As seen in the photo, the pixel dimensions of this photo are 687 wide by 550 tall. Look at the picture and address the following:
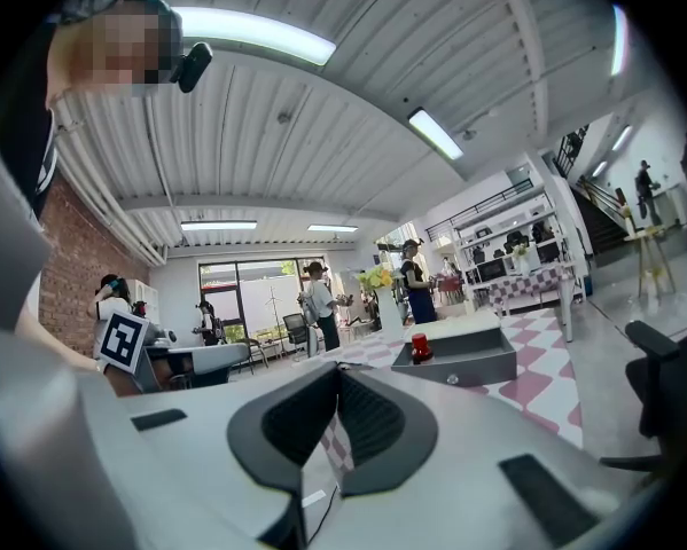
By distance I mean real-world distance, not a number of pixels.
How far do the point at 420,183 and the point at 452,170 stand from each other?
72.3cm

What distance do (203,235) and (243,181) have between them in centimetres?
187.9

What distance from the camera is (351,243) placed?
5.275 m

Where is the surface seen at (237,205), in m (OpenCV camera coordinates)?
(-1.614, -1.072, 2.296)

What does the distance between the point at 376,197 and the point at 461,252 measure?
2126 mm

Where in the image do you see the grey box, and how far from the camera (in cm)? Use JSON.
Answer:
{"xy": [457, 356], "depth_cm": 36.3}

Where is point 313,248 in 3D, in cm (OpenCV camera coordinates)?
(-87.1, -79.3, 498.1)

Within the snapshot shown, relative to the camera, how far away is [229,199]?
223.4 centimetres

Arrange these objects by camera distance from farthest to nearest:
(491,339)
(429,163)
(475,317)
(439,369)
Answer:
(429,163)
(475,317)
(491,339)
(439,369)

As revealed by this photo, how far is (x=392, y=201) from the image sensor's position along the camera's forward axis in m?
3.731

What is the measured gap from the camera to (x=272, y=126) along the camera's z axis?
1.447 meters

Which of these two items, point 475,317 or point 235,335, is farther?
point 235,335

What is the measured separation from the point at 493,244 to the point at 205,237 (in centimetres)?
927.6

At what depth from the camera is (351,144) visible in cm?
199.8

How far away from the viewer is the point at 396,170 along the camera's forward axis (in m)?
2.695

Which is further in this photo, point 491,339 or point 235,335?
point 235,335

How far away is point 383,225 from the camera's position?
475.2cm

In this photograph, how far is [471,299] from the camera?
2924 millimetres

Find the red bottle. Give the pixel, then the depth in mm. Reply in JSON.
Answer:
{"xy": [420, 348], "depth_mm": 325}
